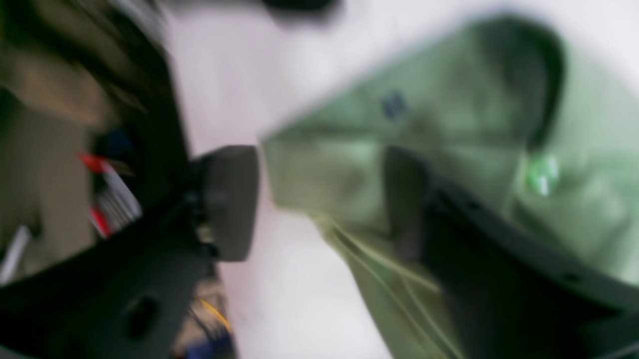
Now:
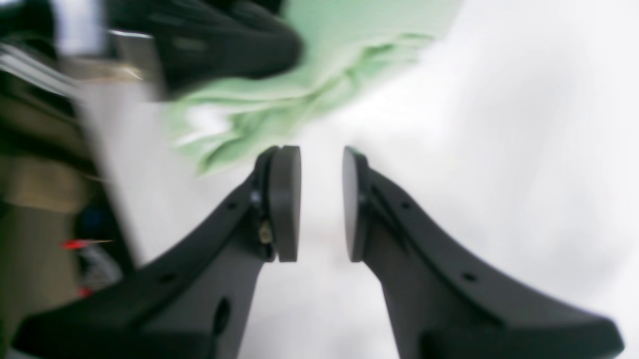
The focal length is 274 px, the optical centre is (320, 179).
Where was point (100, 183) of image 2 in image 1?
[131, 105]
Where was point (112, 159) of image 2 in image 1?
[199, 138]
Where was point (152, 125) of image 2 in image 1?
[261, 113]
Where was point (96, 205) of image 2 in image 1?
[126, 132]
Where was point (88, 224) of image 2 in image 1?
[114, 146]
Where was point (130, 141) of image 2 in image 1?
[227, 123]
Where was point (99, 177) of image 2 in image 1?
[131, 98]
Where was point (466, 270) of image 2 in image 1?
on the gripper
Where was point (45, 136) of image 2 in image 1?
[77, 36]
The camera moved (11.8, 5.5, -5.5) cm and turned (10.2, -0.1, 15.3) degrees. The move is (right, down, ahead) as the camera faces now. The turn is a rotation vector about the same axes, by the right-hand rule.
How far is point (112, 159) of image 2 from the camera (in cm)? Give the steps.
In image 1: (199, 138)
Lens distortion: small
Without the rotation = (199, 138) rotated by (-10.2, 0.1, -15.3) degrees = (200, 220)
Parallax in x = 200 - 112 = 88 px
Pixels from centre = 200 - 320 = -120 px
Depth = (focal length × move right - pixels from centre × move ahead) / parallax = (274 × 11.8 - (-120) × (-5.5)) / 88 = (3233.2 - 660) / 88 = 2573.2 / 88 = 29.2 cm
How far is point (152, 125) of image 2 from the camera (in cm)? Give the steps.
In image 1: (261, 113)
Lens distortion: small
Without the rotation = (261, 113) rotated by (-10.2, 0.1, -15.3) degrees = (254, 180)
Parallax in x = 254 - 152 = 102 px
Pixels from centre = 254 - 320 = -66 px
Depth = (focal length × move right - pixels from centre × move ahead) / parallax = (274 × 11.8 - (-66) × (-5.5)) / 102 = (3233.2 - 363) / 102 = 2870.2 / 102 = 28.1 cm
